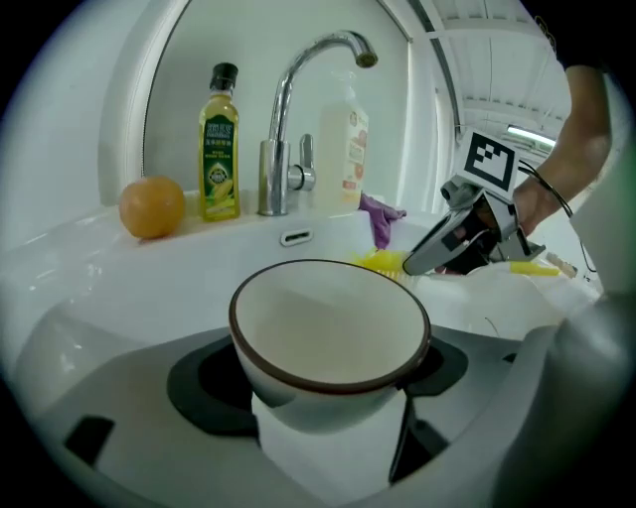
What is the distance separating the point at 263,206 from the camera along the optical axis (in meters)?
0.21

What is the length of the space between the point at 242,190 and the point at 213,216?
3.04 inches

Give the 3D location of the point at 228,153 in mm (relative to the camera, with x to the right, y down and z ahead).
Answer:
(-110, -120, 146)

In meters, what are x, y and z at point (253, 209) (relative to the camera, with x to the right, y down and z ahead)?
(-0.103, -0.067, 0.222)

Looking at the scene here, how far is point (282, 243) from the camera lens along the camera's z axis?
7.64 inches

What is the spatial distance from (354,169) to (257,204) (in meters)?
0.20

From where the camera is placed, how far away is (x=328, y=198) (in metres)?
0.28

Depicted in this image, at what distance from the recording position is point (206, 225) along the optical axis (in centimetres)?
14.8

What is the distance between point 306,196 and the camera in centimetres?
30.4

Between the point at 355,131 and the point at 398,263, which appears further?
the point at 355,131

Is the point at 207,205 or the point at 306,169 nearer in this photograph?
the point at 207,205

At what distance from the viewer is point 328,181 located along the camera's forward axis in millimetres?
273

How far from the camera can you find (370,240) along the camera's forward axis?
0.35 metres

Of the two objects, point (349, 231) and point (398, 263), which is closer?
point (398, 263)

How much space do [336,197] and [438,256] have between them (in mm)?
198

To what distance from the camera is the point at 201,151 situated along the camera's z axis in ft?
0.41

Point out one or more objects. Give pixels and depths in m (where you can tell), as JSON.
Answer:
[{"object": "brush", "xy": [380, 262], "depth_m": 0.213}, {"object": "cup", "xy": [328, 336]}]

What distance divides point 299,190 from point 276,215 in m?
0.07
